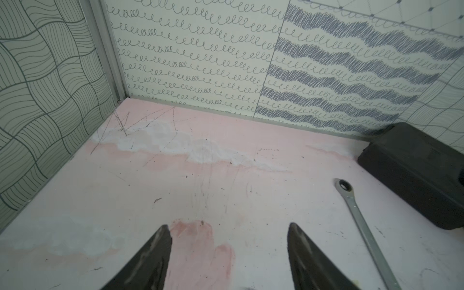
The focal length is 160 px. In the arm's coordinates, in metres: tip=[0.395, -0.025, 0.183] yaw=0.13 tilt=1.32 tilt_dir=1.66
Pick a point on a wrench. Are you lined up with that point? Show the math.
Wrench: pixel (356, 213)
Where the gripper would land if lowered vertically: below the image
Gap right in the image ≈ 0.270 m
Gap up in the image ≈ 0.108 m
Image right, in the arm's axes = (cos(yaw), sin(yaw)) = (cos(0.13), sin(0.13)) = (0.992, 0.130)
Image up, in the arm's axes = (-sin(yaw), cos(yaw)) = (-0.130, 0.992)
Move = gap right · image right + gap up · image up = 0.270 · (0.992, 0.130) + 0.108 · (-0.130, 0.992) = (0.254, 0.142) m
New position = tip + move = (0.395, -0.025) + (0.254, 0.142) = (0.649, 0.117) m
Distance to move = √(0.254² + 0.142²) = 0.291 m
Lined up (within 0.02 m)? 0.291 ≥ 0.02, so no
